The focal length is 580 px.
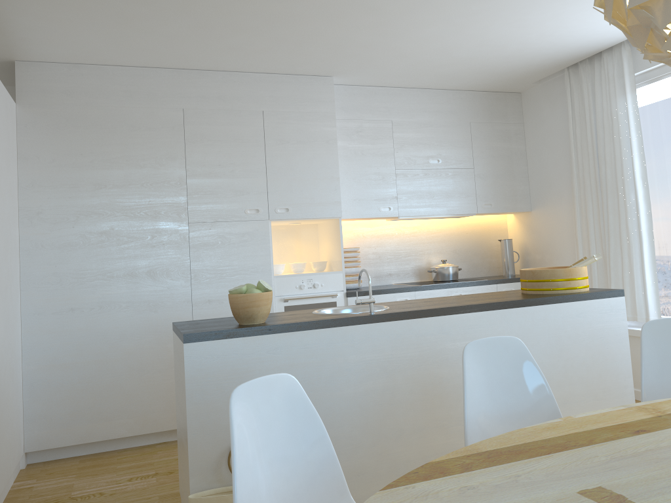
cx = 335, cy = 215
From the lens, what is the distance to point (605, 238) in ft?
14.9

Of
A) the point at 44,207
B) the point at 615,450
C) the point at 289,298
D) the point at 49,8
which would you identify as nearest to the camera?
the point at 615,450

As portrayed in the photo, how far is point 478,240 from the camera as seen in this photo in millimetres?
5742

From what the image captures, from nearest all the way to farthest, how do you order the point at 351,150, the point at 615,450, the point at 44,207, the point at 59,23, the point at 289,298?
the point at 615,450 → the point at 59,23 → the point at 44,207 → the point at 289,298 → the point at 351,150

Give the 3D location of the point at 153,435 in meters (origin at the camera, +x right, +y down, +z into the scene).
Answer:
(-1.29, 1.56, 4.11)

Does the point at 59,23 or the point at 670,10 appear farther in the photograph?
the point at 59,23

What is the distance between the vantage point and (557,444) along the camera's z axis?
1.45 m

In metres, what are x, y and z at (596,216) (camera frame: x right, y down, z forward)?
(2.10, 0.01, 4.67)

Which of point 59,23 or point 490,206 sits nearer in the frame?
point 59,23

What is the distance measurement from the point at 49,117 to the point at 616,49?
4.19 meters

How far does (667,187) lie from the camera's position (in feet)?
13.9

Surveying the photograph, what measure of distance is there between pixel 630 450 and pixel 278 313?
201 cm

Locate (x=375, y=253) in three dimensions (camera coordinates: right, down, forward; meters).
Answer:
(0.37, 0.36, 5.35)

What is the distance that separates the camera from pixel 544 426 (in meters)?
1.60

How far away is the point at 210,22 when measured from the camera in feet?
11.6

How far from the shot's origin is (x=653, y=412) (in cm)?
166

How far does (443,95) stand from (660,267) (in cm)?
229

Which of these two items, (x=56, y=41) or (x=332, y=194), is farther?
(x=332, y=194)

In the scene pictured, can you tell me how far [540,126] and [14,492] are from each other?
4892 millimetres

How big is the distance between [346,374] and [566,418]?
117 cm

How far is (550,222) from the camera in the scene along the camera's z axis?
5283 mm

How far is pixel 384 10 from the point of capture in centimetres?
352

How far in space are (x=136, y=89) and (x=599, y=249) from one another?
3.77 meters
